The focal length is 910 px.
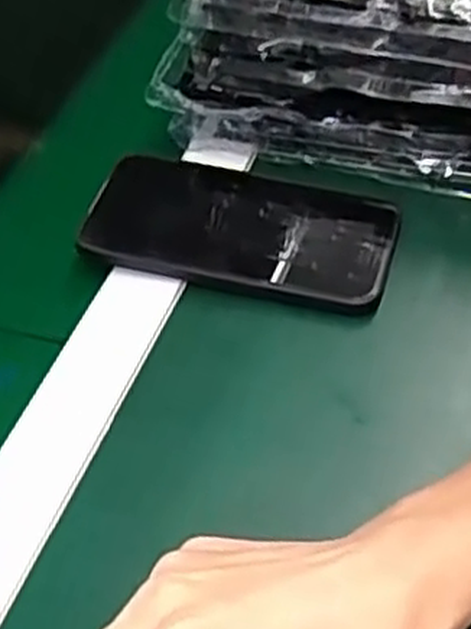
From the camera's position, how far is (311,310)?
1.481ft

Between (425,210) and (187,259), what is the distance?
138mm

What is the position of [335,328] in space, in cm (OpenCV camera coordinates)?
(5.0, 0.7, 44.9)

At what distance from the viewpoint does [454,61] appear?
0.446 metres

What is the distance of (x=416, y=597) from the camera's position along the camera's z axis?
301 millimetres

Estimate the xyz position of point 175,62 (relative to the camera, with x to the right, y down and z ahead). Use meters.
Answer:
(-0.033, -0.143, 0.523)

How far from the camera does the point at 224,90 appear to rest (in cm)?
49.9

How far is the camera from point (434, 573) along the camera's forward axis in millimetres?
306

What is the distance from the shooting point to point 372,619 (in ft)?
0.975

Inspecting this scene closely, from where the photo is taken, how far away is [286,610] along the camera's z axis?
0.972ft

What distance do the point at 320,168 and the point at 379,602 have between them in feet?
0.920

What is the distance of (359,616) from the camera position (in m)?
0.297

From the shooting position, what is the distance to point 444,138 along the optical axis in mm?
472

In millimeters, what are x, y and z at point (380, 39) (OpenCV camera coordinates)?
(73, -138, 453)
